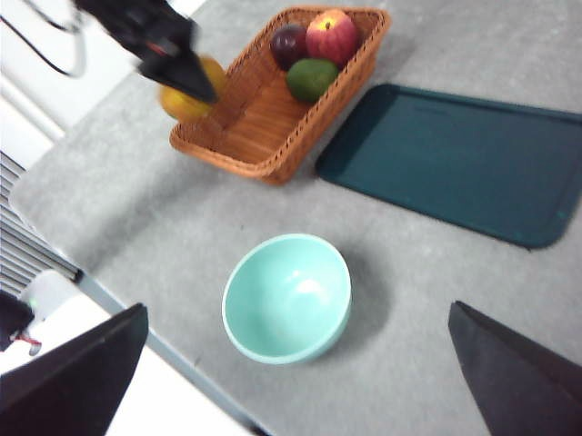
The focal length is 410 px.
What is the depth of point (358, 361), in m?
0.362
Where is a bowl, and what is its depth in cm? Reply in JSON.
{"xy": [286, 291], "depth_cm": 42.3}
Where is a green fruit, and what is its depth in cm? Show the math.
Pixel: (311, 76)
Opposite edges: (293, 97), (325, 59)
Span in pixels = √((325 − 293)² + (97 − 59)²) = 50 px
True span ≈ 6.1 cm
Depth = focal length × true span / span in pixels = 410 × 6.1 / 50 = 50.0 cm
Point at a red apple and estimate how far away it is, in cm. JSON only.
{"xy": [329, 31], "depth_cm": 51.7}
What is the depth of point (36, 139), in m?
1.350
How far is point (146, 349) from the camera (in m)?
0.450
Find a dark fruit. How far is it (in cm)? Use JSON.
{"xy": [289, 41], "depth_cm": 55.5}
